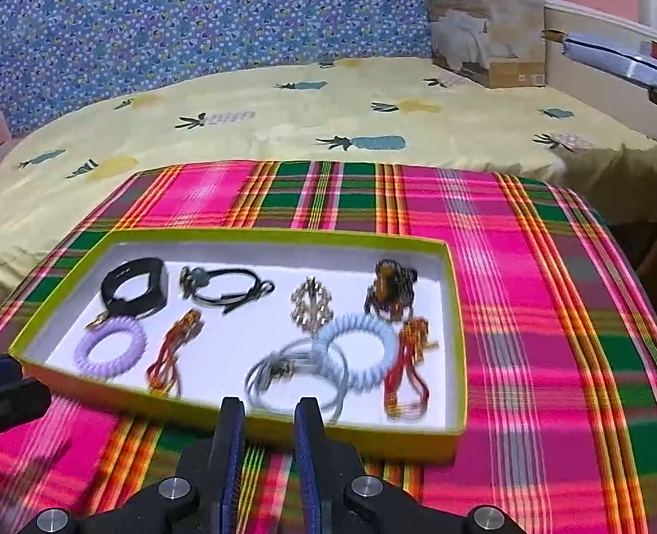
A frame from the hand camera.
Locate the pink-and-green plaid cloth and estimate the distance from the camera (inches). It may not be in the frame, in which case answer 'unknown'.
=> <560, 330>, 9.8 inches
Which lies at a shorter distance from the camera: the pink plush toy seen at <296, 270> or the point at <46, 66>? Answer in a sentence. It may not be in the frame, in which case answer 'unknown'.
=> unknown
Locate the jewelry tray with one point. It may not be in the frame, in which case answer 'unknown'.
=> <113, 394>
